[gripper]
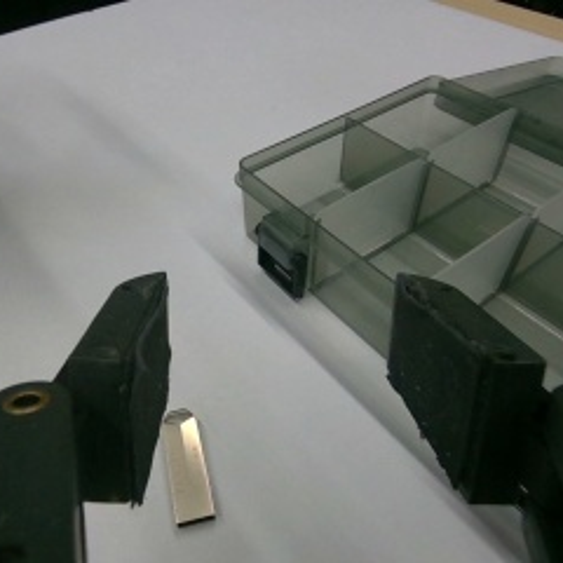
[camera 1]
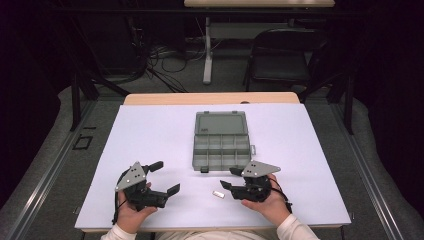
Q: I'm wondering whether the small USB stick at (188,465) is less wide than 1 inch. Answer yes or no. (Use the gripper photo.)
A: Yes.
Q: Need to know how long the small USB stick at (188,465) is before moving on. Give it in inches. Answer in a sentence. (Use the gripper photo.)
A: It comes to about 1.5 inches.
